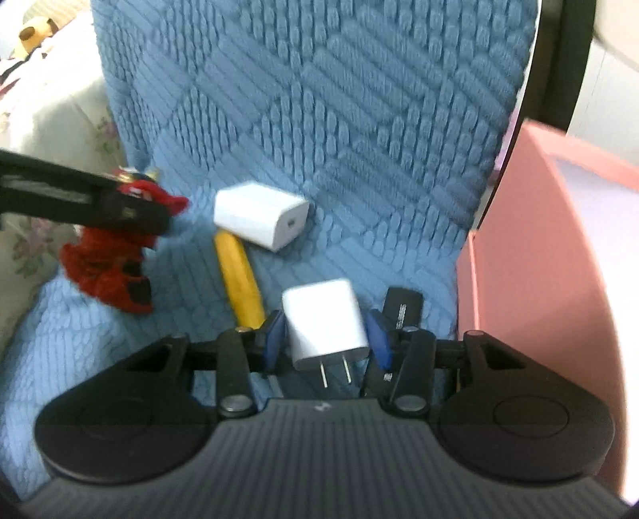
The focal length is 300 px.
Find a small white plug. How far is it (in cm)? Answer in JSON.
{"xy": [269, 216], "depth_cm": 20.4}
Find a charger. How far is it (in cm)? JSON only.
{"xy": [327, 332], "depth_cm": 12.3}
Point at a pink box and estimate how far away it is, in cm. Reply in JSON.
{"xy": [549, 274], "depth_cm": 8.5}
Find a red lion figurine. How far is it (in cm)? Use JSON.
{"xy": [112, 272], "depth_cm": 14.9}
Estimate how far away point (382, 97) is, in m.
0.171
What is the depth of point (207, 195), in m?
0.260
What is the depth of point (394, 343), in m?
0.095
